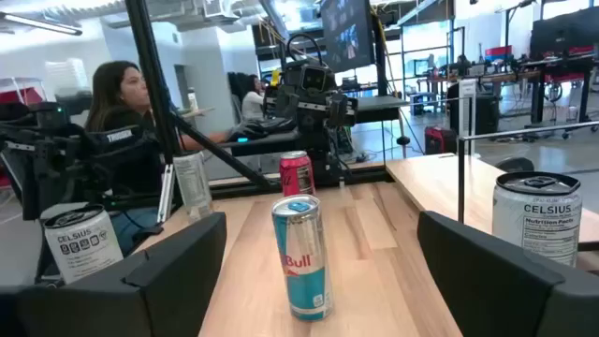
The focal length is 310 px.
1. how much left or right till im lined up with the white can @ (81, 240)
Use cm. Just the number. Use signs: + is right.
-23.2
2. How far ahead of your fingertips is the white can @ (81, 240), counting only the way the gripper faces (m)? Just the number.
0.166
